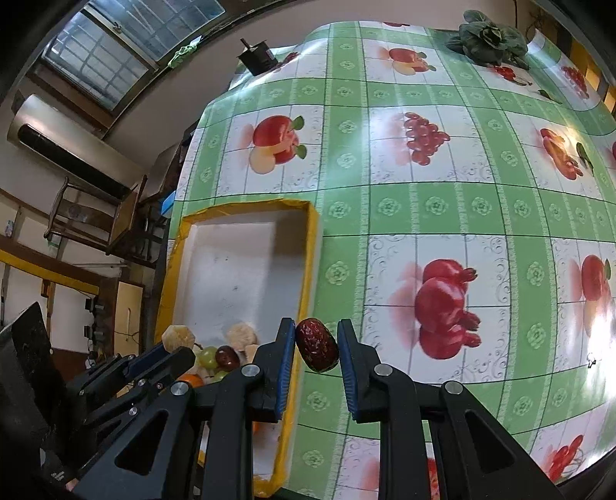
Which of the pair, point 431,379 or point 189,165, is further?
point 189,165

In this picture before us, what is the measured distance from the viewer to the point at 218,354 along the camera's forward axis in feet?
0.725

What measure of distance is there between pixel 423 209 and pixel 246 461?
0.767 ft

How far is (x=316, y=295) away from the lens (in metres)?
0.228

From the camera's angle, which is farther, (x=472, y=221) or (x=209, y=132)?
(x=209, y=132)

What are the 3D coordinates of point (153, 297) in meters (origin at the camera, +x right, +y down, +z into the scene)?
(-0.268, 0.055, 0.326)

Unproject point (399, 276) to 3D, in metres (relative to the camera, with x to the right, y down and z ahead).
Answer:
(0.077, 0.011, 0.204)

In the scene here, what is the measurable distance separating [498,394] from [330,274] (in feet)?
0.667

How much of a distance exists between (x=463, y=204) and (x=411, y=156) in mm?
80

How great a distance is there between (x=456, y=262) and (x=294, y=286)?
15.7cm

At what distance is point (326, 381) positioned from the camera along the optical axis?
201 mm

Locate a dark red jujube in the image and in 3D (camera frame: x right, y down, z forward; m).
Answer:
(317,349), at (0.001, 0.040, 0.107)

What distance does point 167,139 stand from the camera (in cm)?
123.2

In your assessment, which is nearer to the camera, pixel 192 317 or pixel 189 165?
pixel 192 317

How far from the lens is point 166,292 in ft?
0.835

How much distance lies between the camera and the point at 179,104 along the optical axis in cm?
101.6

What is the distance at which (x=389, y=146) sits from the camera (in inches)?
9.58

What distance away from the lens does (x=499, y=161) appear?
18.8cm
